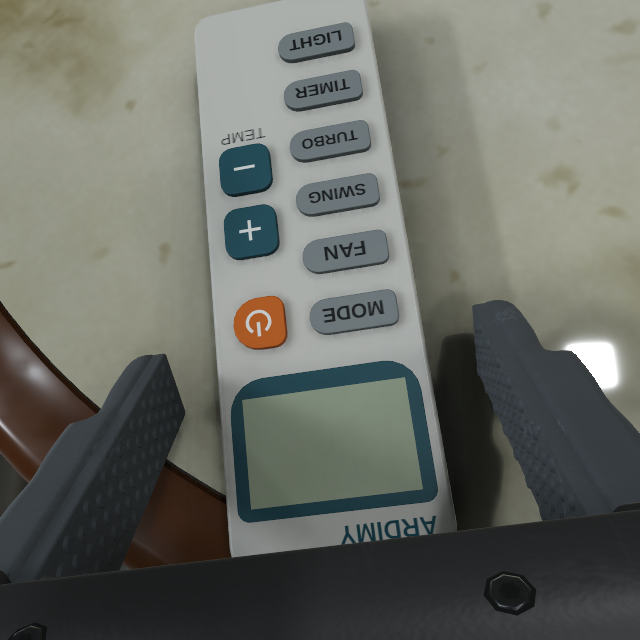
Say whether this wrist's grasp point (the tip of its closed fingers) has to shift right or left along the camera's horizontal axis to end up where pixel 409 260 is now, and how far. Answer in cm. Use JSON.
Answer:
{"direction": "right", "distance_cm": 2.3}

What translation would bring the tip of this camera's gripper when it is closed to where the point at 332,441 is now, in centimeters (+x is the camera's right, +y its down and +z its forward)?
(0.3, 1.9, -1.2)

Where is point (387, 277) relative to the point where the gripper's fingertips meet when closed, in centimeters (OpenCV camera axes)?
(1.7, -2.2, -0.3)

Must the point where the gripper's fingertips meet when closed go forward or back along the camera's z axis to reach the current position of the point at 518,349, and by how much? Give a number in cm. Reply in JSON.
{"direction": "back", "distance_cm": 3.3}

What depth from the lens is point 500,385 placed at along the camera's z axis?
0.123 m

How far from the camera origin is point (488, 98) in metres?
0.179

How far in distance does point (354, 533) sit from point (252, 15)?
155mm

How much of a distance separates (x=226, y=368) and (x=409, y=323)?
4.9cm

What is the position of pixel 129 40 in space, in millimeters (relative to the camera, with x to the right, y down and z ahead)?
(-69, -102, 206)

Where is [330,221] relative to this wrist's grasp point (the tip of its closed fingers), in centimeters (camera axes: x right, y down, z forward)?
(0.3, -3.8, 0.3)

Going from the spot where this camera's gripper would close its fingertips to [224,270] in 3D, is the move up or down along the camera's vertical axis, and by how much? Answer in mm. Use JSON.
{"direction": "up", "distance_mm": 25}

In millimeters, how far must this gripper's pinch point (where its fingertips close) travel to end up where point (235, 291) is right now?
30

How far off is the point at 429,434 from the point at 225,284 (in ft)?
0.220

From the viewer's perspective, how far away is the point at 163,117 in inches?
7.69

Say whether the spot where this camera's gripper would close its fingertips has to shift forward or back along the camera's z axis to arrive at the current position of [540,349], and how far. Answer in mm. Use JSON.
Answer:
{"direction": "back", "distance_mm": 35}

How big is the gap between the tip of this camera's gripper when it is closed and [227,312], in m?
0.029

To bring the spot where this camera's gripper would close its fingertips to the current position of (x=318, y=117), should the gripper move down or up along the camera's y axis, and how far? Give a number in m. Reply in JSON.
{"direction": "up", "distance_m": 0.070}

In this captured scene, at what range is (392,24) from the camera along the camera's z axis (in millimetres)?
192

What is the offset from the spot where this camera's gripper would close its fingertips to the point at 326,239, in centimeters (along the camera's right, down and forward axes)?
(0.1, -3.3, 0.0)

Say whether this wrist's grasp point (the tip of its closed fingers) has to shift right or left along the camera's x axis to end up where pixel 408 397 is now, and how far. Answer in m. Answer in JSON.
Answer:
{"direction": "right", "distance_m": 0.022}
